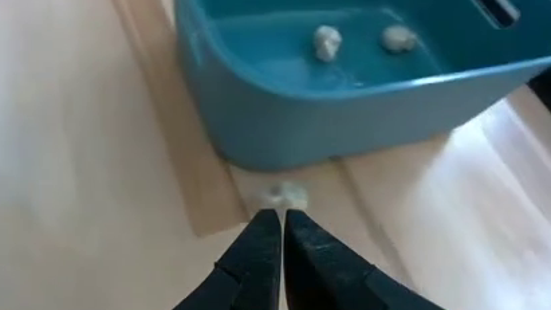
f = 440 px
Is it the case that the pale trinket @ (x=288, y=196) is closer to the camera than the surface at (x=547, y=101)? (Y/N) Y
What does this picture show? A black gripper reaches toward a small pale object on a light wooden surface, beside a teal bin with two small pale objects inside.
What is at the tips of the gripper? A small, blurry pale object
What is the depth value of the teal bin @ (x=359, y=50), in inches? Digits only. 9.1
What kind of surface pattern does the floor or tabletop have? It has a light wood look with plank-like bands in different tones.
